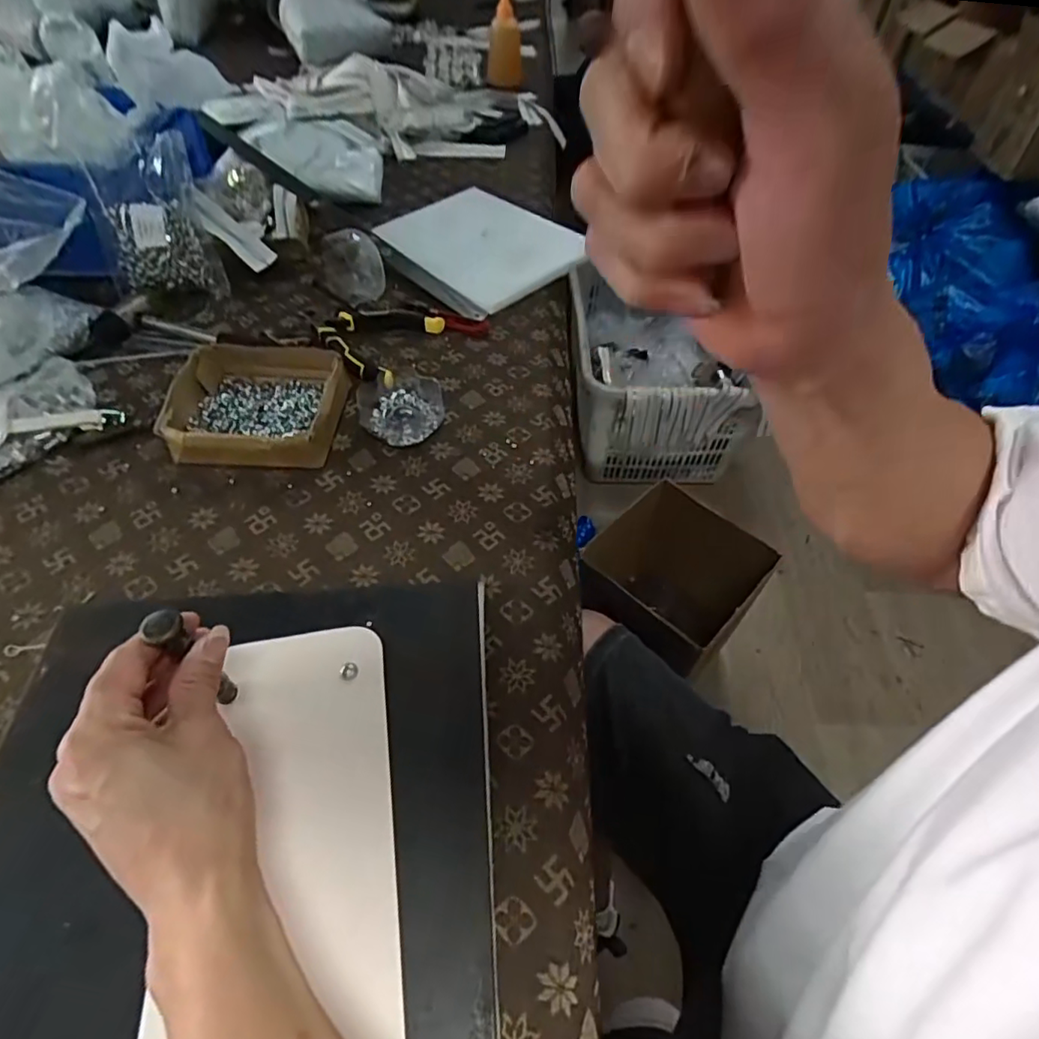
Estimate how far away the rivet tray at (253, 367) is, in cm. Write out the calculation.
Edge pixels: (163, 401), (344, 410)
Actual size ≈ 16.7 cm
Apparent size = √((344 − 163)² + (410 − 401)²) = 181 px
Focal length ≈ 580 px
Depth = focal length × actual size / apparent size = 580 × 16.7 / 181 = 53.5 cm
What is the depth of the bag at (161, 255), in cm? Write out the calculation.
Edge pixels: (108, 209), (229, 293)
Actual size ≈ 16.1 cm
Apparent size = √((229 − 108)² + (293 − 209)²) = 147 px
Depth = focal length × actual size / apparent size = 580 × 16.1 / 147 = 63.5 cm
